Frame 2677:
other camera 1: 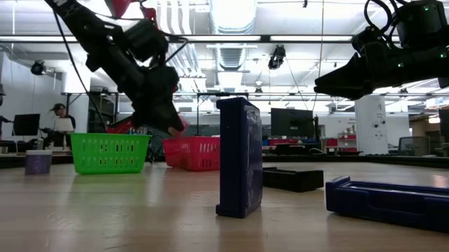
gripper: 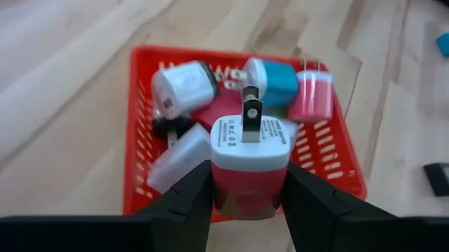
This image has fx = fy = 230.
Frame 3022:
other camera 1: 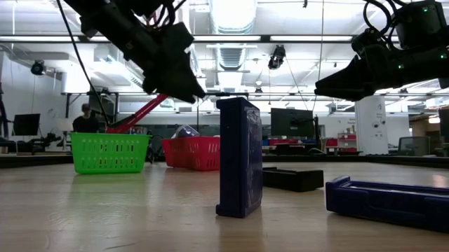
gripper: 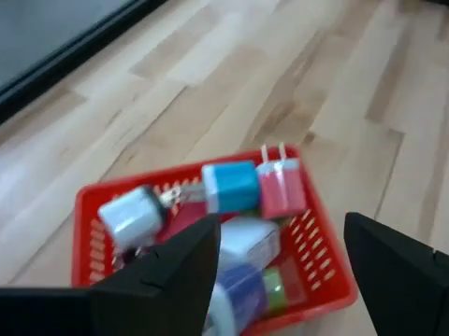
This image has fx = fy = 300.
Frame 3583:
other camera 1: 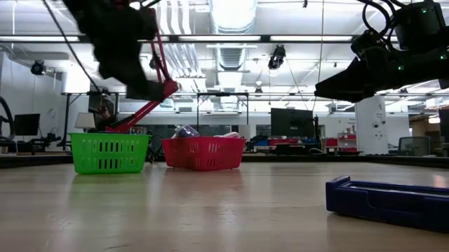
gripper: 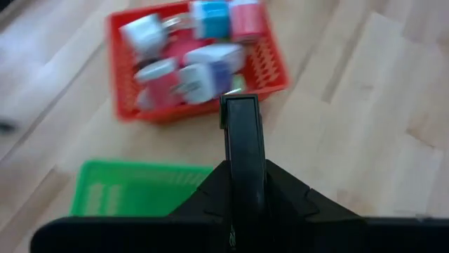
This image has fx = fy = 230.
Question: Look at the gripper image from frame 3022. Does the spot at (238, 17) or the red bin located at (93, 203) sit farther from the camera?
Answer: The spot at (238, 17)

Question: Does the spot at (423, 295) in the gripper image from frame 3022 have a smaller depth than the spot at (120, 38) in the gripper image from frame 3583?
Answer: Yes

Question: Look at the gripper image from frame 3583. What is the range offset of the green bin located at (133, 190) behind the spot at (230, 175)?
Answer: ~0.135 m

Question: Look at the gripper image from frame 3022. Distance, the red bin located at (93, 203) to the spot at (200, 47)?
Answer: ~0.251 m

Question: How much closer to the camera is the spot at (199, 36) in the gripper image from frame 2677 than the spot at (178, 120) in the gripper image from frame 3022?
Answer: 0.075 m

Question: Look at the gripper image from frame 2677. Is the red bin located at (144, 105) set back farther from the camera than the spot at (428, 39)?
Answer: No

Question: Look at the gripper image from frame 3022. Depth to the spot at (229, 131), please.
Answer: ~0.298 m

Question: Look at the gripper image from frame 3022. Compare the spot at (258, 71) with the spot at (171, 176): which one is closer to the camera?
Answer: The spot at (171, 176)

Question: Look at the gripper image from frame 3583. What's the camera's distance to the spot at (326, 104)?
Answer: ~0.255 m

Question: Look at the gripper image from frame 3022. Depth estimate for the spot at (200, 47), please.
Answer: ~0.378 m

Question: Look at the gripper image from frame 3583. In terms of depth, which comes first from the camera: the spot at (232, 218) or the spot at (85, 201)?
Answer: The spot at (232, 218)

